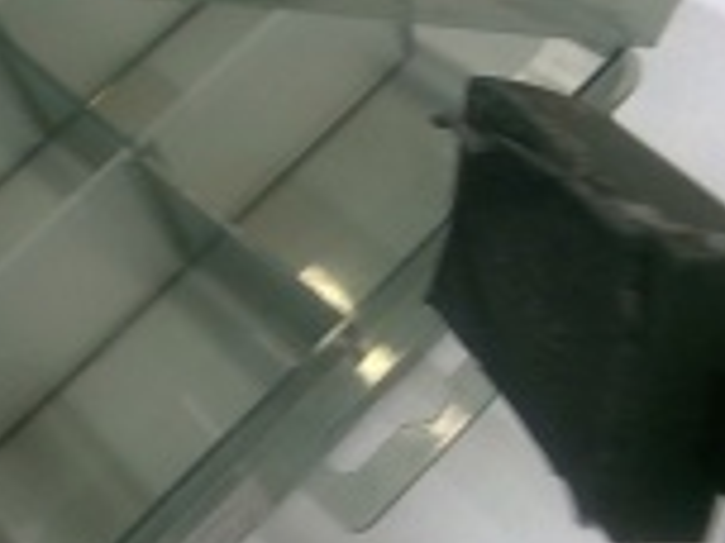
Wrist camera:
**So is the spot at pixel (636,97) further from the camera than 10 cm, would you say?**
Yes

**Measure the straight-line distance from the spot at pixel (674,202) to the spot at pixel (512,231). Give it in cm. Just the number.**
1.6

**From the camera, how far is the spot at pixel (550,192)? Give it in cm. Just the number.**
9.2

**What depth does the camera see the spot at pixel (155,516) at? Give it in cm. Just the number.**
14.2

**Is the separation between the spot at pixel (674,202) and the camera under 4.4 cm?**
No

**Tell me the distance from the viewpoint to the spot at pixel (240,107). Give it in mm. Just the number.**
187

